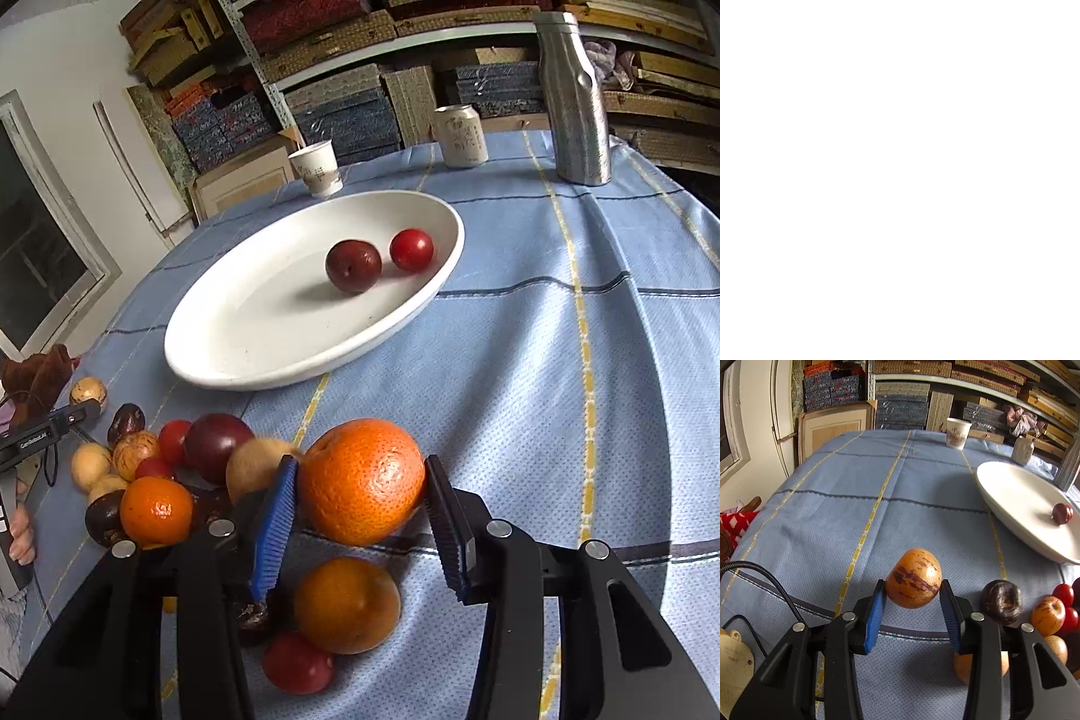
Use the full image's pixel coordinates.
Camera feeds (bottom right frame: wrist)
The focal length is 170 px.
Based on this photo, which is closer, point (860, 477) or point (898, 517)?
point (898, 517)

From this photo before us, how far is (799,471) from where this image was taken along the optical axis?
0.29 m

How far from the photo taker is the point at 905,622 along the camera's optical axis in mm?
127

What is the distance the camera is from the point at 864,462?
315 millimetres

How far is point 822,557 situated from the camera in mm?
165

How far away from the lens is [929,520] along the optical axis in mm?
207

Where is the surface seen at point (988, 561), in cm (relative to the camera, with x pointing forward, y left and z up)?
(16.7, -9.7, -2.3)

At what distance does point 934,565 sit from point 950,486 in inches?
7.85

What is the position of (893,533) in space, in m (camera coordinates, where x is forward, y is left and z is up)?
(0.191, 0.008, 0.007)

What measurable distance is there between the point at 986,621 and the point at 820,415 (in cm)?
147.4

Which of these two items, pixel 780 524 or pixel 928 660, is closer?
pixel 928 660

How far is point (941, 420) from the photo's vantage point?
103.9cm

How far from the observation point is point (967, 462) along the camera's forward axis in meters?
0.35

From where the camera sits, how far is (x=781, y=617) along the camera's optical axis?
0.390 feet

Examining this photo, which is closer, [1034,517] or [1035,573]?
[1035,573]

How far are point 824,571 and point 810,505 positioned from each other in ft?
0.39

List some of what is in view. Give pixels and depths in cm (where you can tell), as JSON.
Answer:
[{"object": "dark brown fruit", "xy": [1000, 601], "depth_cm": 11.7}, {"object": "plate", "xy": [1020, 504], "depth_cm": 23.3}, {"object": "plum", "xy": [1061, 514]}]

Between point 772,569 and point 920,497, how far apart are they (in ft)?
0.70
